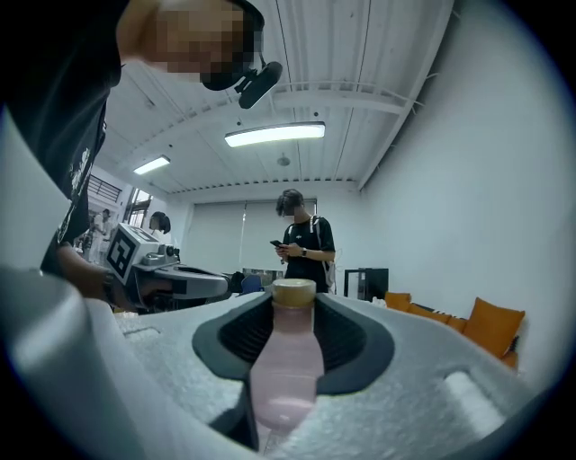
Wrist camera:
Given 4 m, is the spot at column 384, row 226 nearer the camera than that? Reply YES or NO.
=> YES.
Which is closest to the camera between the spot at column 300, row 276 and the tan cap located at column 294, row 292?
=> The tan cap located at column 294, row 292 is the nearer one.
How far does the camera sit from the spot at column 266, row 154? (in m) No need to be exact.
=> Somewhere near 2.4 m.
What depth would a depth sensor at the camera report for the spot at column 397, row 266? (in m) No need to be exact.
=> 1.7 m.
